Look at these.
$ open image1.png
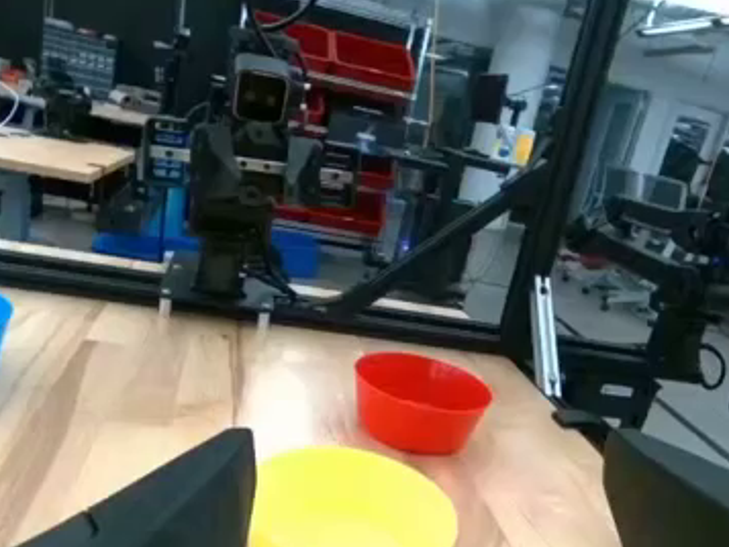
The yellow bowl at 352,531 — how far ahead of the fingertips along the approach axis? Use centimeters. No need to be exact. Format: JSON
{"answer_cm": 25}
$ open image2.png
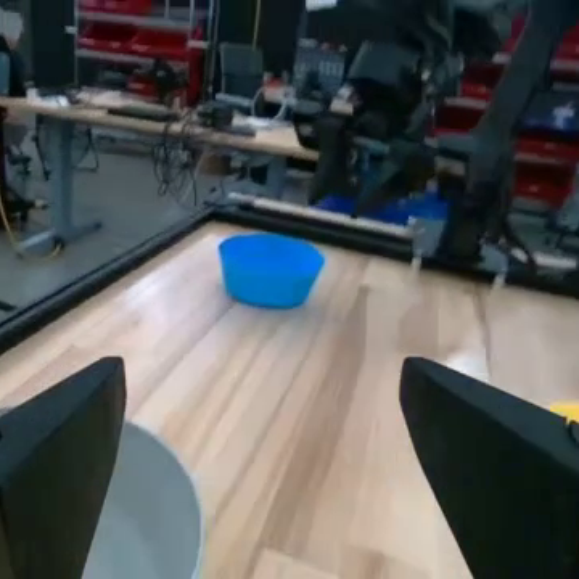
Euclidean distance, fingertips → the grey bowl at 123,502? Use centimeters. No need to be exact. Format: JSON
{"answer_cm": 21}
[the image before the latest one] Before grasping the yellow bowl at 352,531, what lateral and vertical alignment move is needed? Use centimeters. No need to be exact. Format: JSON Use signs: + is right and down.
{"right_cm": -3, "down_cm": 19}
